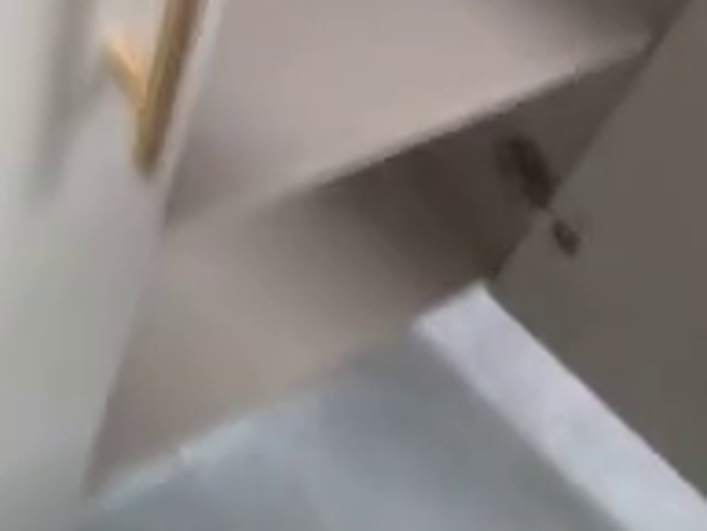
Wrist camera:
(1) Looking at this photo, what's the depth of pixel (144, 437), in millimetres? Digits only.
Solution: 793
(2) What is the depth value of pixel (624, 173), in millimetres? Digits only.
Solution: 830
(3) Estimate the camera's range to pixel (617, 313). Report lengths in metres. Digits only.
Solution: 0.888
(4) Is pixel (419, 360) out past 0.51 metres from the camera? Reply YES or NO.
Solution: YES
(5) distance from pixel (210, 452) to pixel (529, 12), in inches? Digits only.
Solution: 16.2
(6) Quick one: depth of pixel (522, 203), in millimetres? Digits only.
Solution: 915
